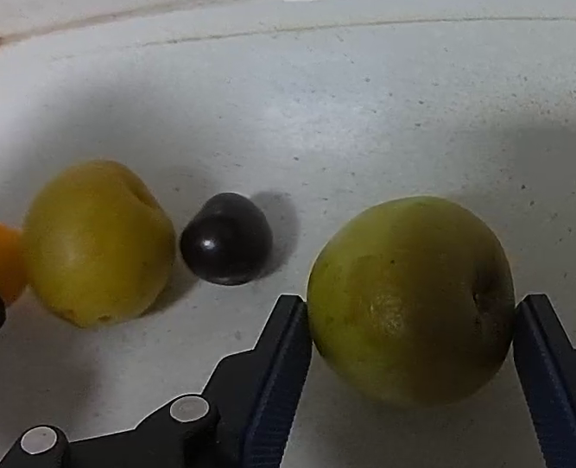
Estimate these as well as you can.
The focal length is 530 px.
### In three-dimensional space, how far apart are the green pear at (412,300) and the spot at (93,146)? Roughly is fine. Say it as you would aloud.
seventeen centimetres

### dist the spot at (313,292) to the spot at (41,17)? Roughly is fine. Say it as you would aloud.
twenty-six centimetres

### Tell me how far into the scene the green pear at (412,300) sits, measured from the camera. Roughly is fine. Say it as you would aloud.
ten centimetres

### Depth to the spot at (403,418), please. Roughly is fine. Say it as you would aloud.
fourteen centimetres

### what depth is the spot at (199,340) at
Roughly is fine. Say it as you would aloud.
sixteen centimetres

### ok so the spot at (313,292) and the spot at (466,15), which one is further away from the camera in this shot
the spot at (466,15)

